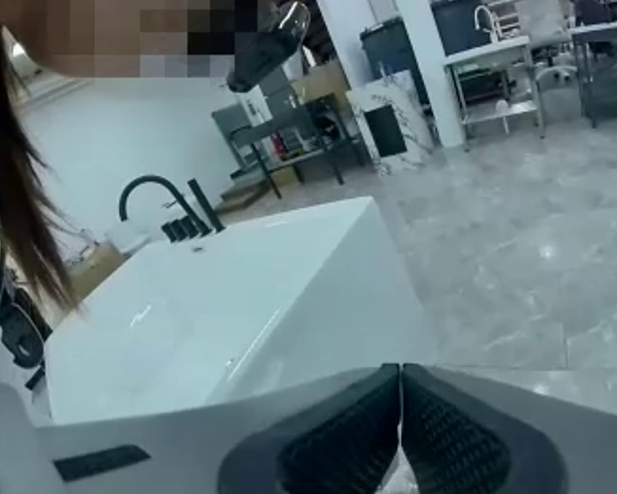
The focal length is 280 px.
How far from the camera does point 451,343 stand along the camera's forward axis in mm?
830

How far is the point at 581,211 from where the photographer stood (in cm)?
88.9

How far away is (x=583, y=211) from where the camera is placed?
880mm

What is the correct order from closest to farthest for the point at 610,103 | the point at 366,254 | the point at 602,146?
1. the point at 366,254
2. the point at 602,146
3. the point at 610,103

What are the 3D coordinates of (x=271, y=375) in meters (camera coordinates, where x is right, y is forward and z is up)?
(-0.056, 0.392, -0.175)

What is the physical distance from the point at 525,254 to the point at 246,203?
3.58 m

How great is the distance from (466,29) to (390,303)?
2.66 m

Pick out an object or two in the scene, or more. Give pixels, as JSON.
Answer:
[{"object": "black faucet", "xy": [180, 203]}, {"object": "bathtub", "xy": [224, 307]}]

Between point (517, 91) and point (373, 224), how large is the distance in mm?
2705

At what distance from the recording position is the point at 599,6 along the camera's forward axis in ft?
4.53

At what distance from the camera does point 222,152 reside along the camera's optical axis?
186.94 inches

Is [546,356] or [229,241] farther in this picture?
[229,241]

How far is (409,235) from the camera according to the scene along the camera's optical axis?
1.48 meters

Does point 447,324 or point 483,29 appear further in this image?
point 483,29

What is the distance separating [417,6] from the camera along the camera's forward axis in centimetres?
179.6

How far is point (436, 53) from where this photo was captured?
194.2cm

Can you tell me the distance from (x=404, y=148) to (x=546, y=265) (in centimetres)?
168.9

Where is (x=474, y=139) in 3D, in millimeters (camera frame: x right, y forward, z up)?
(1510, 2245, 1030)
